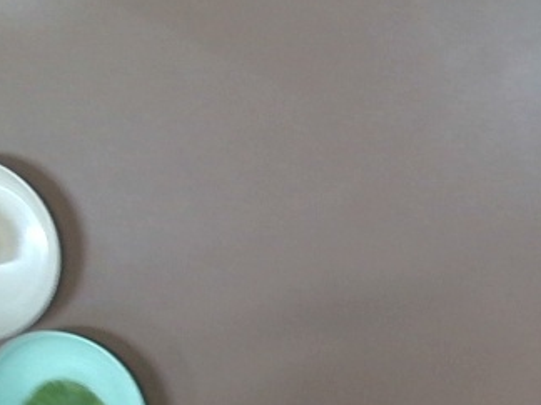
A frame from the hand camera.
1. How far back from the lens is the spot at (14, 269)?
Approximately 74.4 centimetres.
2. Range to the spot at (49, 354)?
Approximately 73.4 centimetres.
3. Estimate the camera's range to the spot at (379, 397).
Approximately 65.4 centimetres.
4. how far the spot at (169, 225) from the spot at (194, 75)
Approximately 15.7 centimetres.
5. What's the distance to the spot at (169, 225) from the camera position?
Approximately 70.7 centimetres.
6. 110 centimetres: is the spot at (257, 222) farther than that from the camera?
No.
